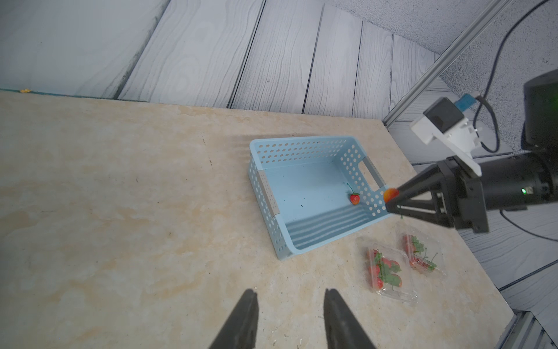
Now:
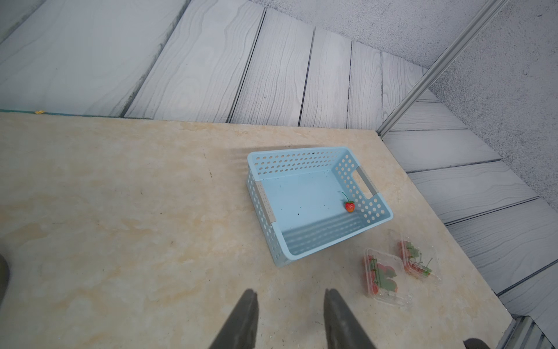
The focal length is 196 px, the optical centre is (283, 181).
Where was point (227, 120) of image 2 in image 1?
[227, 105]
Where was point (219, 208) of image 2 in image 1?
[219, 198]
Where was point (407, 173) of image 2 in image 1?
[413, 165]
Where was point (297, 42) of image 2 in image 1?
[304, 21]
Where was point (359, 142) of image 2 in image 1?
[365, 132]
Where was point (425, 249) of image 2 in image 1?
[430, 244]
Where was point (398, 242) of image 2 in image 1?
[404, 237]
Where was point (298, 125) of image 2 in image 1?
[302, 112]
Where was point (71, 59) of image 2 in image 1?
[56, 32]
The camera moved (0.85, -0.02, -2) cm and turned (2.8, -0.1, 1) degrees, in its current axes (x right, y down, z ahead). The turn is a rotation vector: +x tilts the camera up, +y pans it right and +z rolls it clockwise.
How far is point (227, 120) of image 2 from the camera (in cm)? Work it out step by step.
Same point in image 1: (227, 105)
Lens distortion: small
With the camera's turn undone = (227, 105) rotated by (-2.8, 0.1, -1) degrees = (227, 117)
Shift in y = 117 − 120 = -3 px, too small to triangulate
Estimated depth ≈ 52.9 cm
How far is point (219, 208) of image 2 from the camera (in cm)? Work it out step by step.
Same point in image 1: (219, 198)
Lens distortion: small
With the camera's turn undone = (219, 198) rotated by (-2.8, 0.1, -1) degrees = (219, 209)
Shift in y = 209 − 208 = 1 px, too small to triangulate
Estimated depth ≈ 38.3 cm
